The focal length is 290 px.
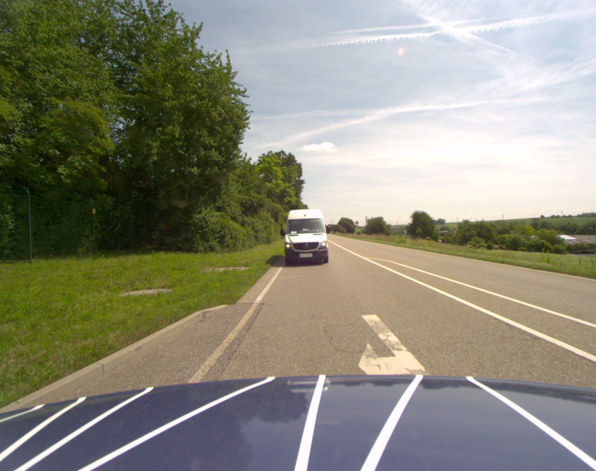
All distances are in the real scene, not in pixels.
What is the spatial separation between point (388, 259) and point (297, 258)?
538 cm

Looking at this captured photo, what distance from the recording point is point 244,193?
2771 centimetres

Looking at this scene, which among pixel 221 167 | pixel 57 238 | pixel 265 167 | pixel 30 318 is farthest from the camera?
pixel 265 167

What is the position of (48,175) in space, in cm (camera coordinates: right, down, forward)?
(-940, -231, 1182)

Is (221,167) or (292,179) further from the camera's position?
(292,179)

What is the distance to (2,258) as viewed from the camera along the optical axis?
10956 millimetres

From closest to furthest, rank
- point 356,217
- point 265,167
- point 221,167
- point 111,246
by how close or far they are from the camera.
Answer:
point 111,246
point 221,167
point 356,217
point 265,167

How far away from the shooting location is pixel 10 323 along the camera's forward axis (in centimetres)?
552

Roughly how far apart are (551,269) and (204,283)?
1212 centimetres

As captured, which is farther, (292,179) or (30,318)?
(292,179)

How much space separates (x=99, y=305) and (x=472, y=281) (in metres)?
9.84

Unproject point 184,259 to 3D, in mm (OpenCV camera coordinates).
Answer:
(-5526, 1162, 14861)

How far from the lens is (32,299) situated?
7.08 metres

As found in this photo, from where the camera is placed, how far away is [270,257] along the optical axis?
16796mm

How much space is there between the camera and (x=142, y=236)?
18.9m

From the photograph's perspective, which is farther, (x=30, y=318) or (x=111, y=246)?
(x=111, y=246)

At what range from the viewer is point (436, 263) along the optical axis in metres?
12.6

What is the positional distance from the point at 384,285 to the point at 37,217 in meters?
13.2

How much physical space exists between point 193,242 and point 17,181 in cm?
720

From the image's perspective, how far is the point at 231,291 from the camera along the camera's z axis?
777 cm

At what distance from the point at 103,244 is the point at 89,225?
4.61 ft

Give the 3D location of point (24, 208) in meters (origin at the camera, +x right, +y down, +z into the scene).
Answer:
(-10.02, -1.03, 11.60)

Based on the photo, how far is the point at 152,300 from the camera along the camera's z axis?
7.60 meters
